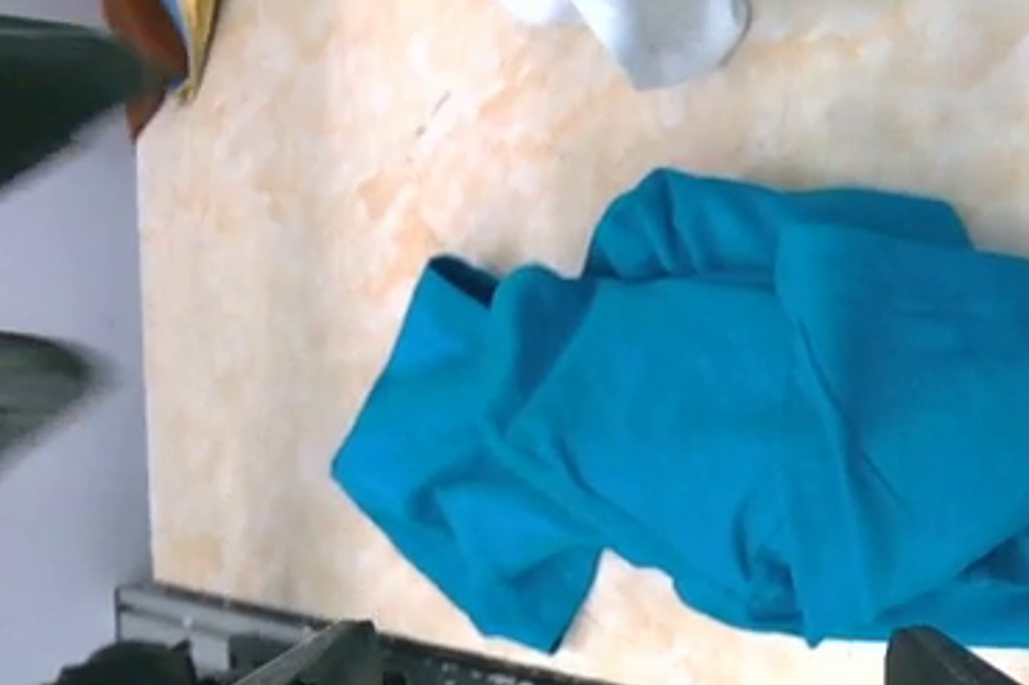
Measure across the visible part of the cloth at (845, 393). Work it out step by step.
True size ≈ 15.3 cm
Edges: (844, 190), (847, 635)
Size in pixels = √((847 - 844)² + (635 - 190)²) = 445 px
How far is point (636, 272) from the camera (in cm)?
42.1
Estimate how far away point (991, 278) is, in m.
0.34
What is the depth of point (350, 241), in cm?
62.1
